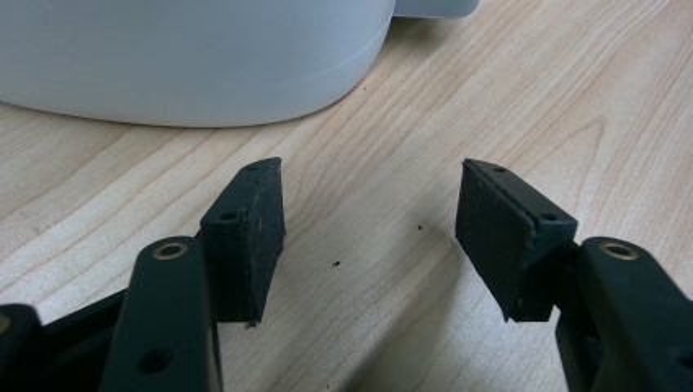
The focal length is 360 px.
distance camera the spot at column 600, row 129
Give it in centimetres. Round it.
14

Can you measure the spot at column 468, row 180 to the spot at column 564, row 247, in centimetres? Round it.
3

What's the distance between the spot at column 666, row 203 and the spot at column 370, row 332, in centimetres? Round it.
11

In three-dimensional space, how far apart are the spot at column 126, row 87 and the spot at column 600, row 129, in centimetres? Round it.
17

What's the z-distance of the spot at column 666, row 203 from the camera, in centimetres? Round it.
12

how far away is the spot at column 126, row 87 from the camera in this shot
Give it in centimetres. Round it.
11

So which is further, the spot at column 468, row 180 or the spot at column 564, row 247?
spot at column 468, row 180

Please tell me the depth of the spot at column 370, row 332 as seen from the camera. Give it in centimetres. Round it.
10

